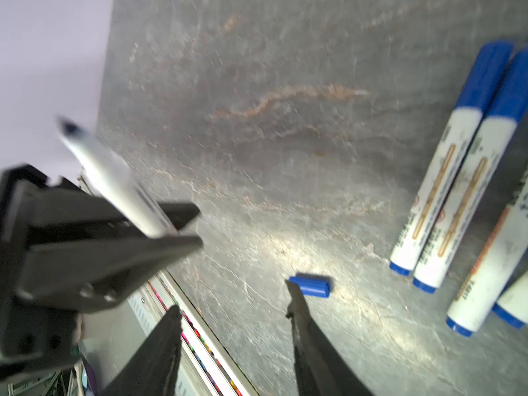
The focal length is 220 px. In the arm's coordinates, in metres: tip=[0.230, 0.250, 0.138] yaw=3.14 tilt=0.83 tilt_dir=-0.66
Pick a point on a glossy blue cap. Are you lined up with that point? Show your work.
Glossy blue cap: pixel (453, 325)
Where the gripper would land if it went straight down: (331, 253)
Gap right in the picture ≈ 0.075 m
Gap up in the picture ≈ -0.028 m
Picture right, in the arm's axes = (cos(yaw), sin(yaw)) = (cos(3.14), sin(3.14)) = (-1.000, 0.002)
Picture up, in the arm's axes = (-sin(yaw), cos(yaw)) = (-0.002, -1.000)
Move = gap right × picture right + gap up × picture up = 0.075 × (-1.000, 0.002) + (-0.028) × (-0.002, -1.000) = (-0.075, 0.028) m
Goal = tip + move = (0.230, 0.250) + (-0.075, 0.028) = (0.155, 0.278) m
Distance to move = √((-0.075)² + 0.028²) = 0.080 m
Lined up (within 0.02 m)? 0.080 ≥ 0.02, so no
